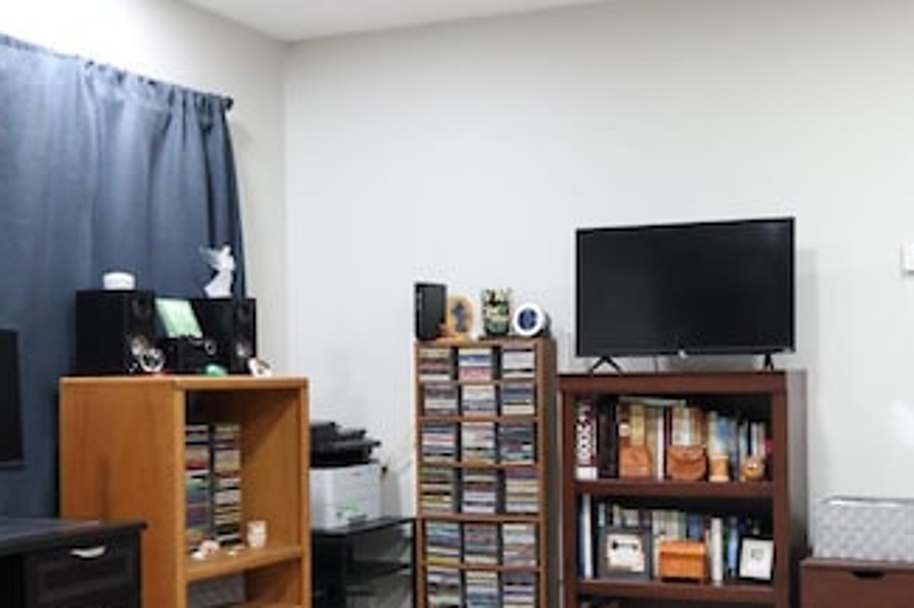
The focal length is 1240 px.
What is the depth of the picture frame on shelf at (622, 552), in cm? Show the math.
Edges: (625, 526), (625, 580)
Real size ≈ 18.5 cm
Size in the image = 580 − 526 = 54 px
Distance = focal length × real size / size in the image = 1240 × 18.5 / 54 = 424.8 cm
